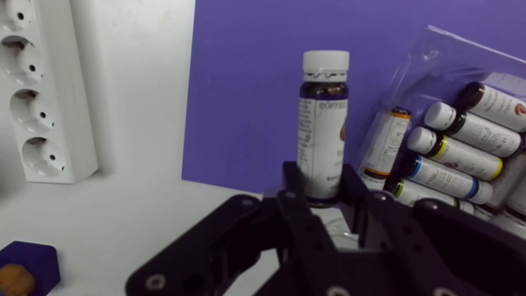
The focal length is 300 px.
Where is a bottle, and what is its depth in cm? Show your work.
Location: (324, 93)
Endpoints: (317, 206), (326, 50)
Size in pixels = sqrt((326 - 317)^2 + (206 - 50)^2) = 156 px
Real size ≈ 7.6 cm
Distance = focal length * real size / size in pixels = 300 * 7.6 / 156 = 14.6 cm
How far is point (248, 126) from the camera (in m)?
0.29
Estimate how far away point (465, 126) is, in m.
0.25
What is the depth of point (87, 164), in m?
0.30
